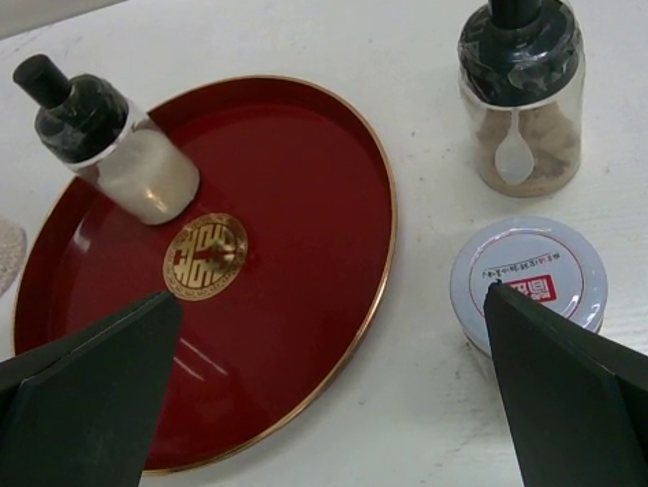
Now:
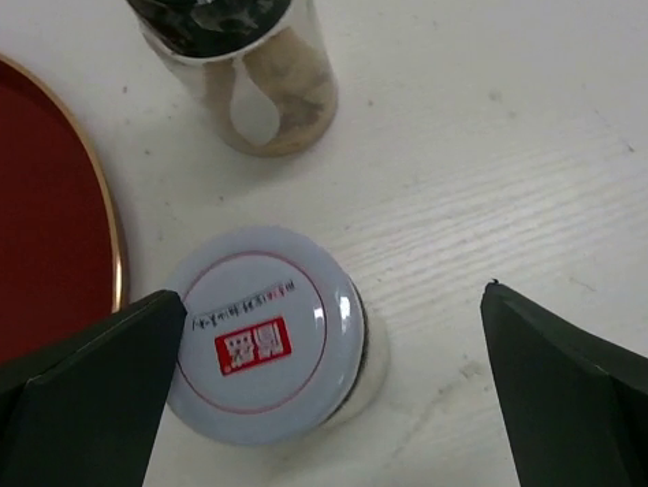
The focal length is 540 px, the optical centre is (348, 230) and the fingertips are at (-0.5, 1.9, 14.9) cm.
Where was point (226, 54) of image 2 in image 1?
[516, 106]
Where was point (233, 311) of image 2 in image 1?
[512, 268]
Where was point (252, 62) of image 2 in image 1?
[522, 121]
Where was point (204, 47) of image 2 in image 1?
[503, 99]
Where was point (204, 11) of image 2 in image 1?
[516, 74]
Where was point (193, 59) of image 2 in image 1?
[493, 106]
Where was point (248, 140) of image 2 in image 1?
[503, 179]
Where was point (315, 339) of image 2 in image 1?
[574, 292]
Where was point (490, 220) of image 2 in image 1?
out of view
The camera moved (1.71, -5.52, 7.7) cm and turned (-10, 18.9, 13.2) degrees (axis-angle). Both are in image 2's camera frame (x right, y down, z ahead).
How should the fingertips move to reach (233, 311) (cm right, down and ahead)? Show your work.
Same point in image 1: (512, 268)
Lens distortion: small
With the camera's turn undone = (512, 268) rotated by (10, -18.9, -13.2) degrees = (324, 157)
Parallax in y = 157 - 311 = -154 px
Pixels from centre = 157 - 230 = -73 px
Depth = (focal length * move down - pixels from centre * move ahead) / parallax = (540 * (-5.52) - (-73) * 7.7) / (-154) = (-2980.8 - (-562.1)) / (-154) = -2418.7 / (-154) = 15.7 cm
Right of the camera = (x - centre x) * depth / focal length = (233 - 348) * 15.7 / 540 = -3.3 cm
Down from the camera = (y - centre y) * depth / focal length = (311 - 230) * 15.7 / 540 = 2.4 cm
From the fingertips = (right, down, depth) - fingertips = (-3.3, 2.4, 15.7) - (-0.5, 1.9, 14.9) = (-2.8, 0.5, 0.8) cm
Between the fingers? maybe
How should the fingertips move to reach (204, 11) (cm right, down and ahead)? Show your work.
Same point in image 1: (516, 74)
Lens distortion: small
With the camera's turn undone = (516, 74) rotated by (10, -18.9, -13.2) degrees = (287, -42)
Parallax in x = 287 - 204 = 83 px
Pixels from centre = 287 - 348 = -61 px
Depth = (focal length * move right - pixels from centre * move ahead) / parallax = (540 * 1.71 - (-61) * 7.7) / 83 = (923.4 - (-469.7)) / 83 = 1393.1 / 83 = 16.8 cm
Right of the camera = (x - centre x) * depth / focal length = (204 - 348) * 16.8 / 540 = -4.5 cm
Down from the camera = (y - centre y) * depth / focal length = (11 - 230) * 16.8 / 540 = -6.8 cm
From the fingertips = (right, down, depth) - fingertips = (-4.5, -6.8, 16.8) - (-0.5, 1.9, 14.9) = (-4.0, -8.7, 1.9) cm
Between the fingers? no
